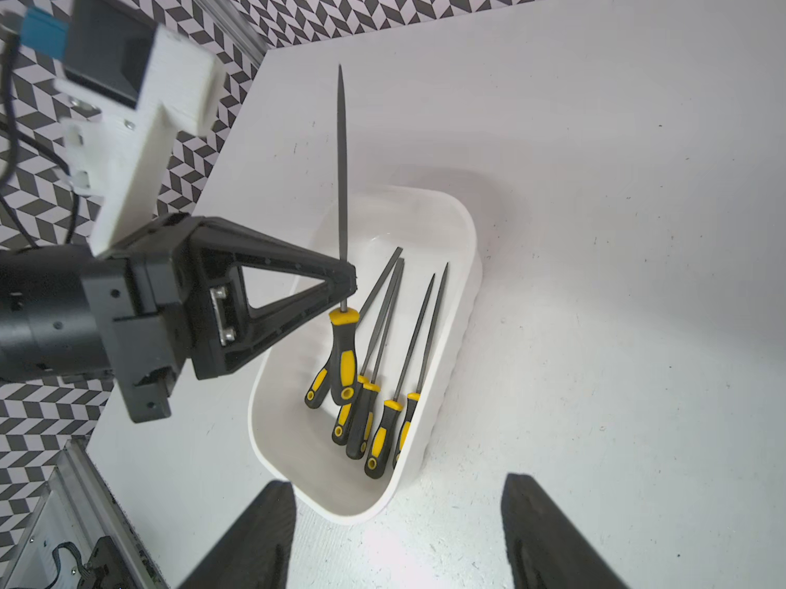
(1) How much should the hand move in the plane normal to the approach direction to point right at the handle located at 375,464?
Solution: right 0.3 cm, down 16.5 cm
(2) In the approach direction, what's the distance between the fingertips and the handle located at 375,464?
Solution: 13.8 cm
